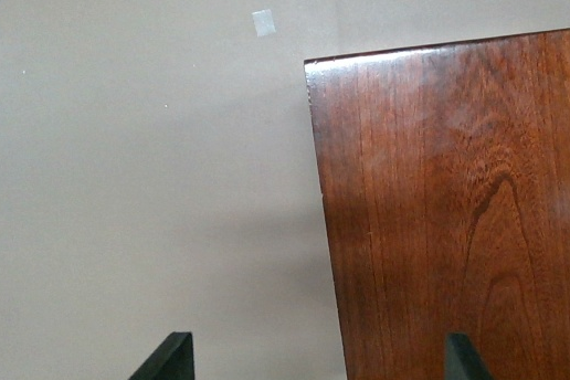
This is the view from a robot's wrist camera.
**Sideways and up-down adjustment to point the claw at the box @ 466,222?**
Right by 4.5 inches, then up by 0.3 inches.

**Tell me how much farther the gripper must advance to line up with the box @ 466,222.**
Approx. 8.3 inches.

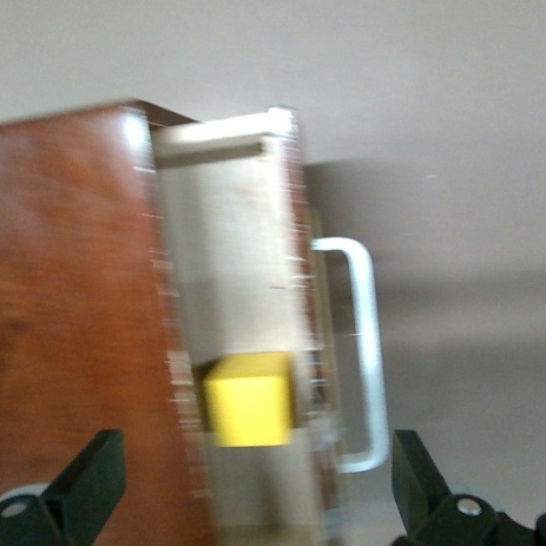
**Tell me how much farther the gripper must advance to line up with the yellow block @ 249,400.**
Approx. 5.2 inches.

